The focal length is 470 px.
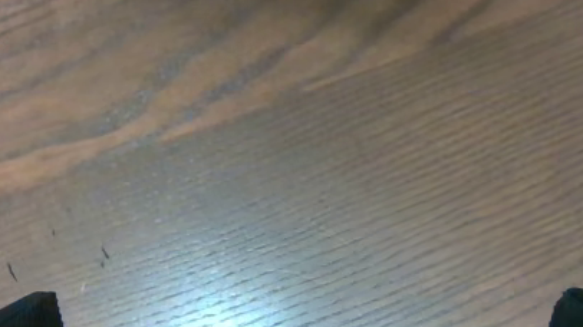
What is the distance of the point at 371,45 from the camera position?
225 millimetres

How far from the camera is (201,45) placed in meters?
0.23

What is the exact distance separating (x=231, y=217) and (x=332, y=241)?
0.169ft

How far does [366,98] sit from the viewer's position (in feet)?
0.74

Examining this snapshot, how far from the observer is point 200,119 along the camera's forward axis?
229 mm

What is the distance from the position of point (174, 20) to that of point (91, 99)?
0.06 metres

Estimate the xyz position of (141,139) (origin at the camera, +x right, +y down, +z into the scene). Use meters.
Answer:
(-0.075, -0.012, 0.231)

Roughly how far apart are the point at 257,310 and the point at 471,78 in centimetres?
15.6

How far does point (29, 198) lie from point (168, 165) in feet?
0.25

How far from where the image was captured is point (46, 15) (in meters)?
0.23

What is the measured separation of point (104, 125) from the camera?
23.1 centimetres

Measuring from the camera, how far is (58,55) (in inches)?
8.98

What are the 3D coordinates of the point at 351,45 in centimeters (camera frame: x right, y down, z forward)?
(2.9, -5.7, 22.5)

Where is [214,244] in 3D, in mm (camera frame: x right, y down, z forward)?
(-39, 41, 234)

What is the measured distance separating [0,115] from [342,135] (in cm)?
17.3

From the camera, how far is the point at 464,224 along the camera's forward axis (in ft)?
0.76

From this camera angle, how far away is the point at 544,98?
0.738 feet

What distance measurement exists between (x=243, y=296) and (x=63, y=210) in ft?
0.33
